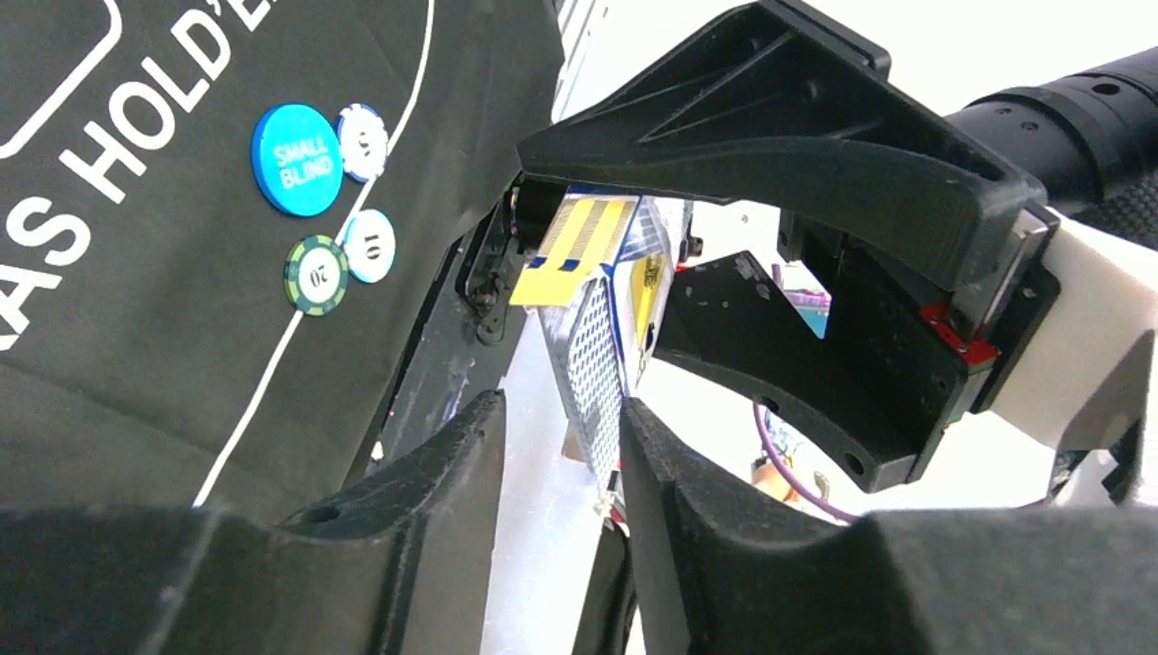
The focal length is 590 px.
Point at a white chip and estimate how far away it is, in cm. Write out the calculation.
Position in the image: (363, 139)
Opposite edges: (357, 104), (371, 180)
Size in the image = √((371 - 357)² + (180 - 104)²) = 77 px
Actual size ≈ 3.9 cm
Depth = focal length × actual size / size in the image = 590 × 3.9 / 77 = 29.9 cm
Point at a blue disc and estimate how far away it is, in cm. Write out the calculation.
Position in the image: (295, 153)
Opposite edges: (288, 104), (305, 216)
Size in the image = √((305 - 288)² + (216 - 104)²) = 113 px
Actual size ≈ 5.0 cm
Depth = focal length × actual size / size in the image = 590 × 5.0 / 113 = 26.1 cm
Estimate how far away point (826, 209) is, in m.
0.129
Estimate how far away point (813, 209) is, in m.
0.132
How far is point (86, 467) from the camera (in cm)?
20.5
